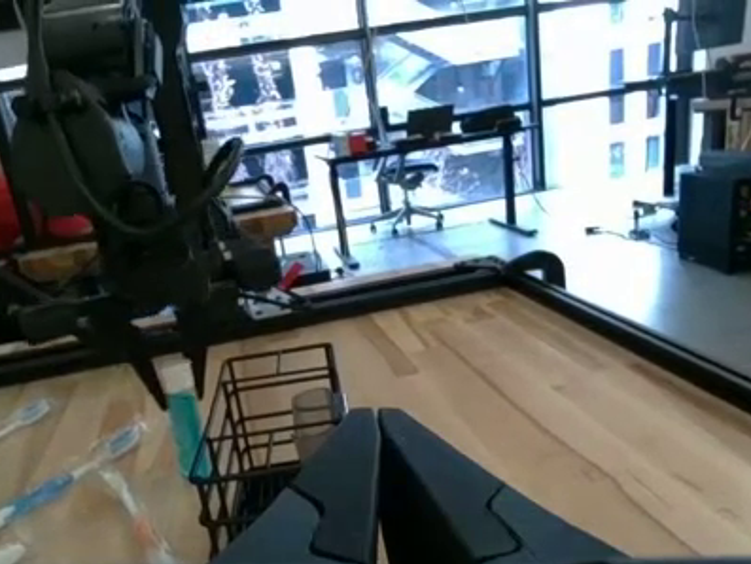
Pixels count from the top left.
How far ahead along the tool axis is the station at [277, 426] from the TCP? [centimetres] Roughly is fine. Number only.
36
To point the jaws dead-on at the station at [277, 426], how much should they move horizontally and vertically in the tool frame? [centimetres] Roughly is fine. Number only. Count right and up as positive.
-5, -20
